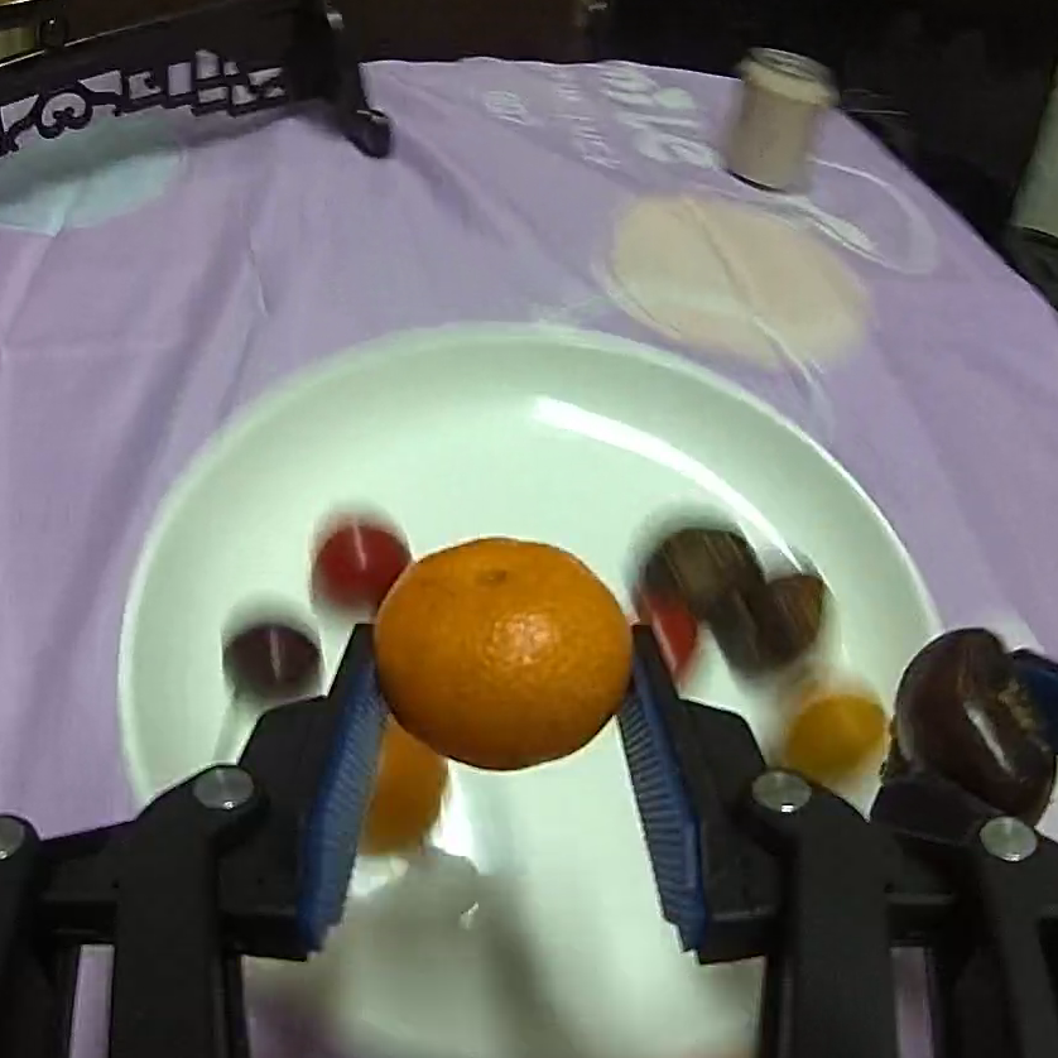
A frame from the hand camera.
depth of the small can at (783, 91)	17.6 in
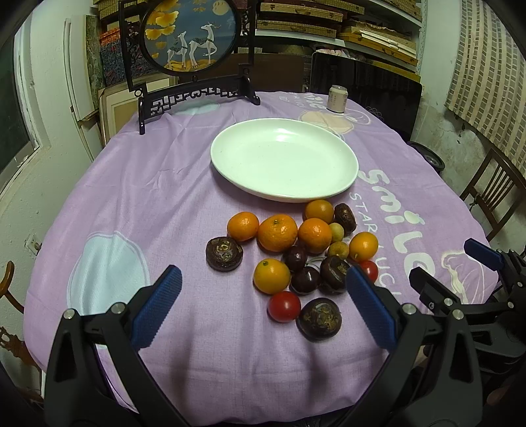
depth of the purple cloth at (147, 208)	10.4 in
